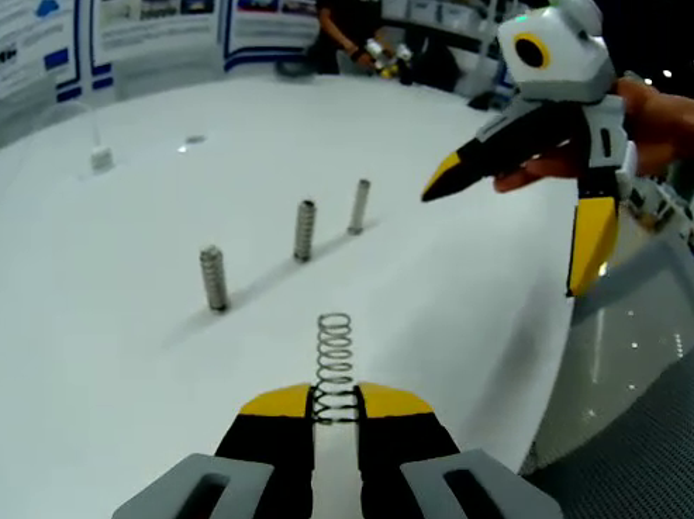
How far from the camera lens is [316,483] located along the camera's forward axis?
0.133m

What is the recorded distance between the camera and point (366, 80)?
1255mm

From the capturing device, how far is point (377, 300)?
245mm

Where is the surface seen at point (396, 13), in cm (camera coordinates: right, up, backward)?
(48.9, 218.4, -197.9)

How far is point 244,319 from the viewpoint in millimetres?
208

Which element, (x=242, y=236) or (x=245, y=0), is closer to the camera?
(x=242, y=236)

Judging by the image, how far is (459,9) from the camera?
64.28 inches

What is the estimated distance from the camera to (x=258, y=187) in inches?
13.65

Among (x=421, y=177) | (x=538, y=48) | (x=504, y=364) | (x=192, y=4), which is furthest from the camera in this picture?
(x=192, y=4)

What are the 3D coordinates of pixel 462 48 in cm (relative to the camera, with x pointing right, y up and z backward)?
(101.4, 175.5, -192.6)

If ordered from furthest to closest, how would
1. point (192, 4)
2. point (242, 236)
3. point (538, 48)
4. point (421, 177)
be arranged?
1. point (192, 4)
2. point (421, 177)
3. point (242, 236)
4. point (538, 48)

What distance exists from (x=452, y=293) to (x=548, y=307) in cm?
12.3

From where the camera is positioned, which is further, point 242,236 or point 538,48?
point 242,236

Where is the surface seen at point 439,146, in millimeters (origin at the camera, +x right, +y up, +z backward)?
(204, 240, -594)

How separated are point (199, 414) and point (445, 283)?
0.759 feet

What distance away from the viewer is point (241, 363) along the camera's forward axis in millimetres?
182

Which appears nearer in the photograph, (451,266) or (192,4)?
(451,266)

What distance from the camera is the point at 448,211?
37.7 centimetres

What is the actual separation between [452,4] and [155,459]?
2823mm

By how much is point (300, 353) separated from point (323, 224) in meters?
0.153

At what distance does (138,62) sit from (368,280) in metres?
1.021

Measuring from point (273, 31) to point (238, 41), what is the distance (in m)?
0.327

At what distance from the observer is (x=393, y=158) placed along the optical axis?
48.7 cm
